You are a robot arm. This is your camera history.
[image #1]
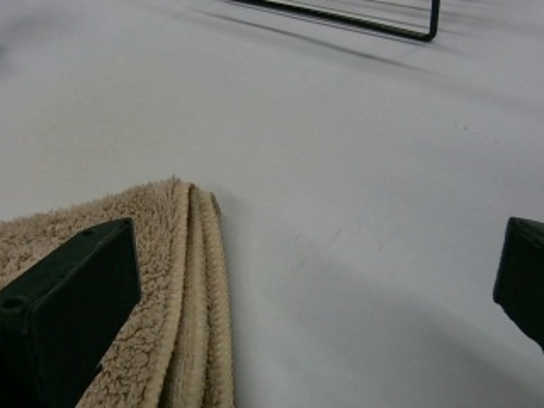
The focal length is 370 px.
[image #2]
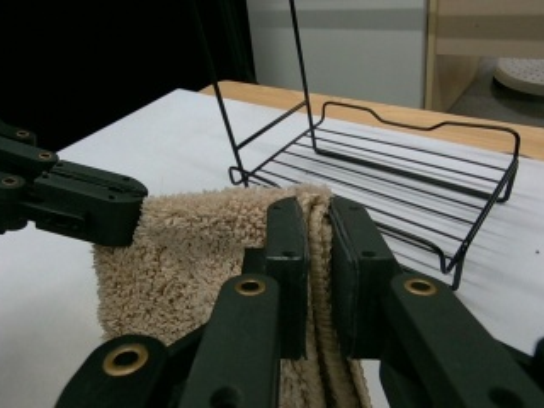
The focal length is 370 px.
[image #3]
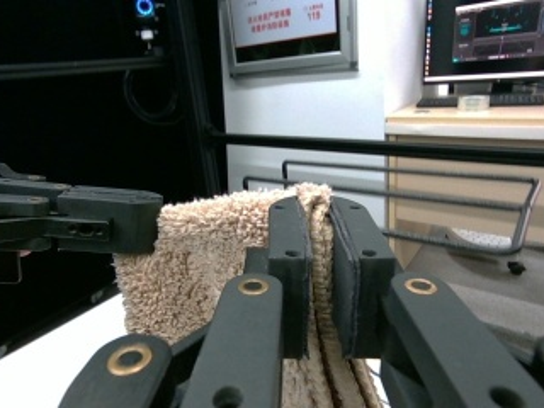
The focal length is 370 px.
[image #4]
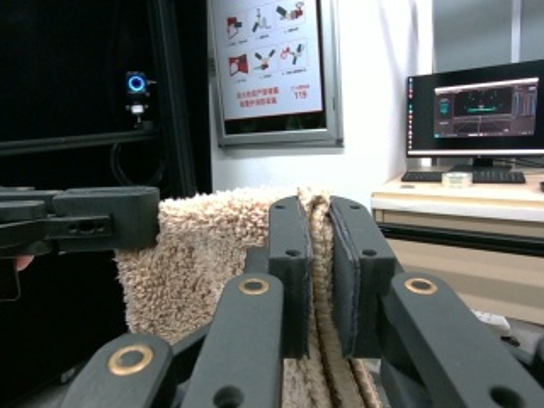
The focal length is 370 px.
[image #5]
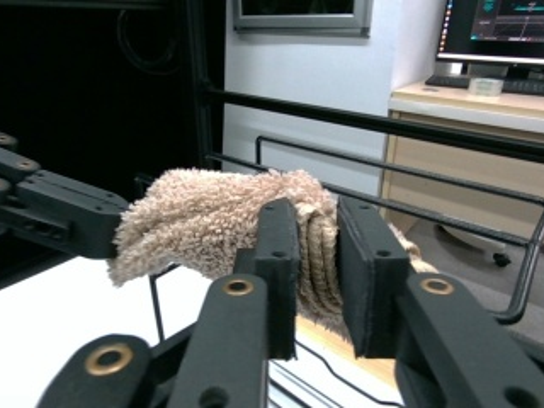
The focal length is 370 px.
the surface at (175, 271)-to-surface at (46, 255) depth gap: 100.0 centimeters
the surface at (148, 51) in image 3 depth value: 144.8 centimeters
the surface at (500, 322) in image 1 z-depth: 11.9 centimeters
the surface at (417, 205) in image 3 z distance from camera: 144.5 centimeters
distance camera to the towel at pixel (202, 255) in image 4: 13.8 centimeters
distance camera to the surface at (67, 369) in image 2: 26.1 centimeters
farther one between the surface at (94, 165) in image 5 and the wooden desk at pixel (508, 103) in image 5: The surface at (94, 165) in image 5
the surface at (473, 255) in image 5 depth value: 165.8 centimeters
